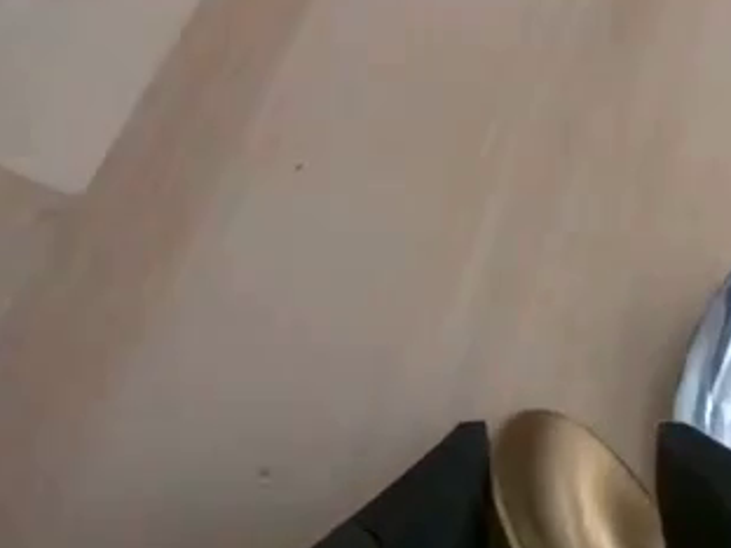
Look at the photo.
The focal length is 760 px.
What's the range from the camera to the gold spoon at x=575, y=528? About 0.086 m.
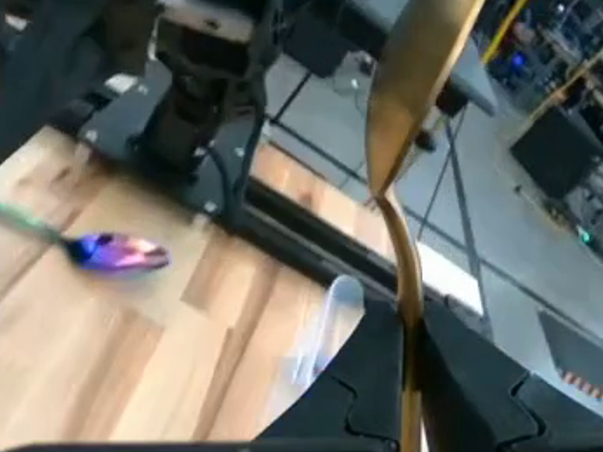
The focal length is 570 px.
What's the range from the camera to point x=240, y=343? About 0.428 m.
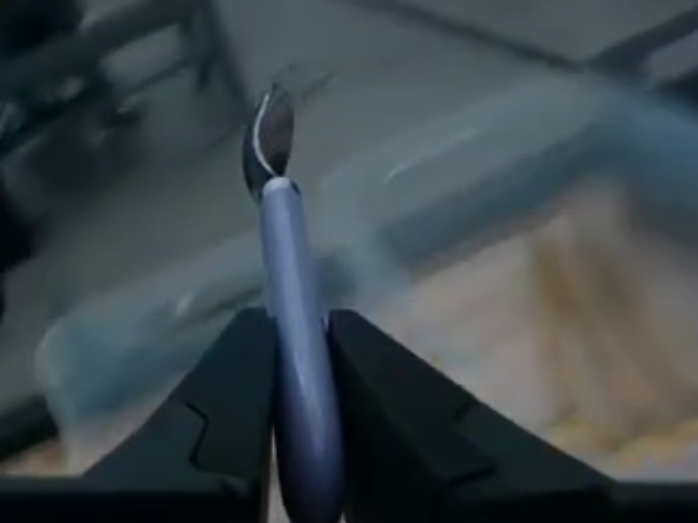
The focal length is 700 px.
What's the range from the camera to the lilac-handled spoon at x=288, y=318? About 0.099 m.
